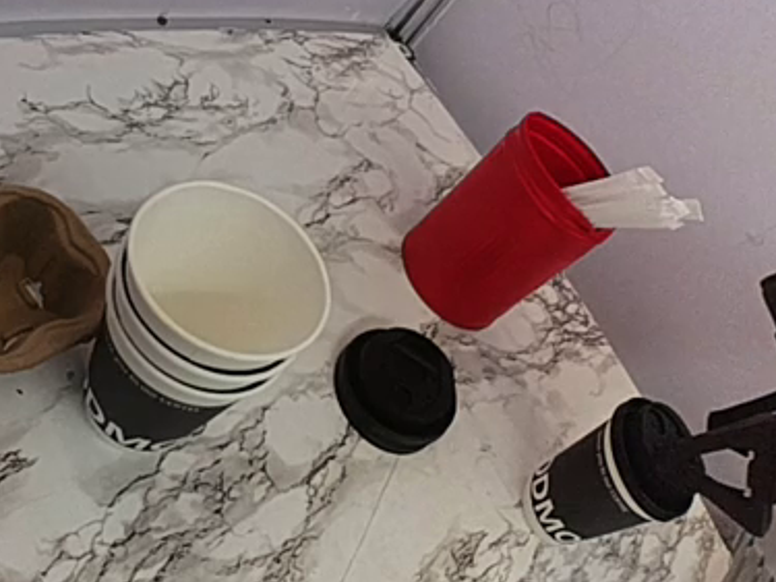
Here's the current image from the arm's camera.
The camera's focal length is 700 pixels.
> To place the black lid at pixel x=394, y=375 at the red cup, would a person move it down or up in the picture?
up
> Looking at the gripper camera image, is the red cup wider than 20 centimetres? True or false?
false
